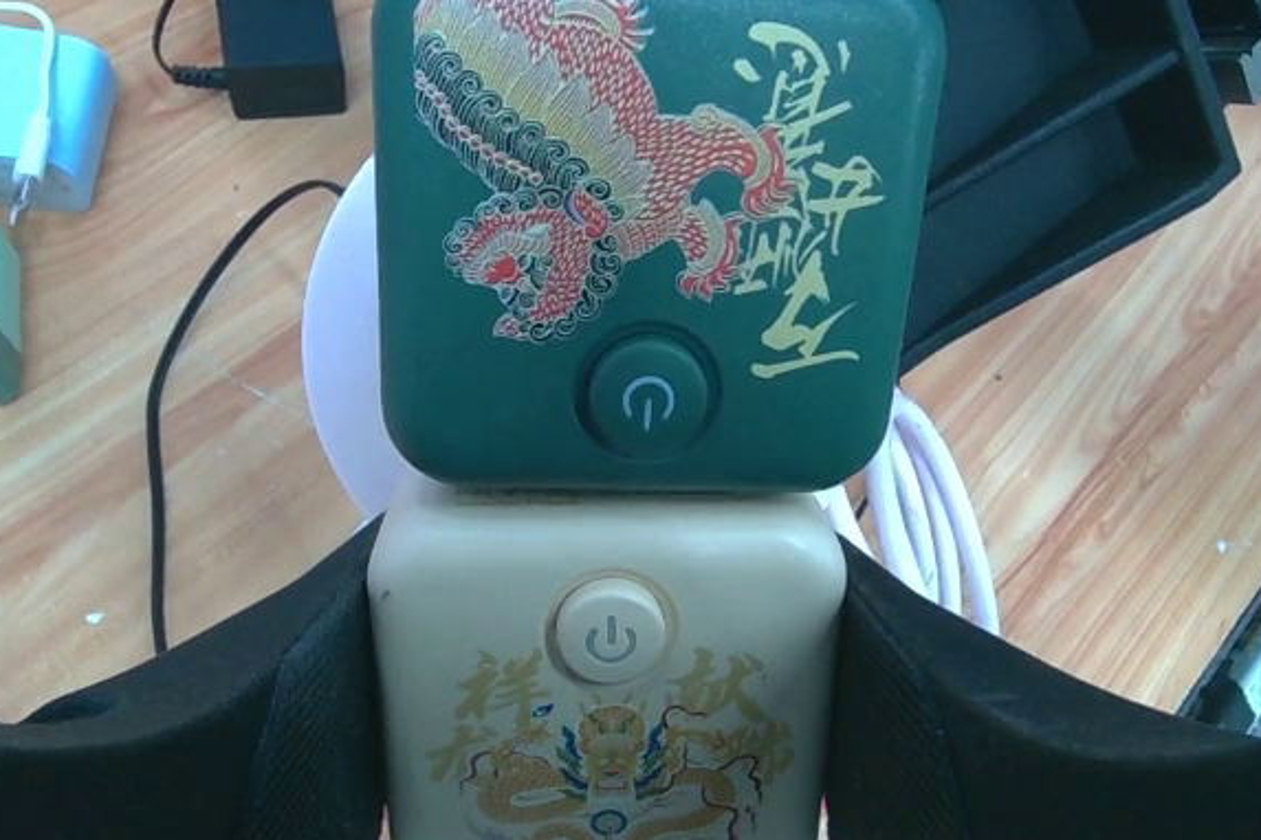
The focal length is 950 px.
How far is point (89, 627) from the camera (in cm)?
24.2
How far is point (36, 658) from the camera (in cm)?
23.7
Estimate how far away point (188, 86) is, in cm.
29.9
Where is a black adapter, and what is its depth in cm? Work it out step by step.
Location: (287, 80)
Edges: (220, 33), (336, 20)
Size in pixels = √((336 − 220)² + (33 − 20)²) = 117 px
True size ≈ 3.4 cm
Depth = focal length × true size ÷ size in pixels = 950 × 3.4 ÷ 117 = 27.6 cm
